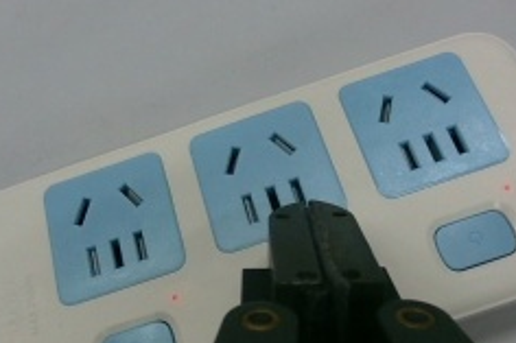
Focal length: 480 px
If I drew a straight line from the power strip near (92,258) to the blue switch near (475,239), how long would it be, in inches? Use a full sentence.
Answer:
From the power strip near (92,258) to the blue switch near (475,239) it is 3.7 in.
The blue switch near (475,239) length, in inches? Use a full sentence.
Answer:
Measured along its longest side, the blue switch near (475,239) is about 0.7 in.
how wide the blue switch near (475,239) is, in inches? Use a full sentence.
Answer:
A gripper closing on the blue switch near (475,239) needs an opening of about 0.4 in.
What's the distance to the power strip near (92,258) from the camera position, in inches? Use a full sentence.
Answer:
The z-distance from the camera to the power strip near (92,258) is 4.7 in.
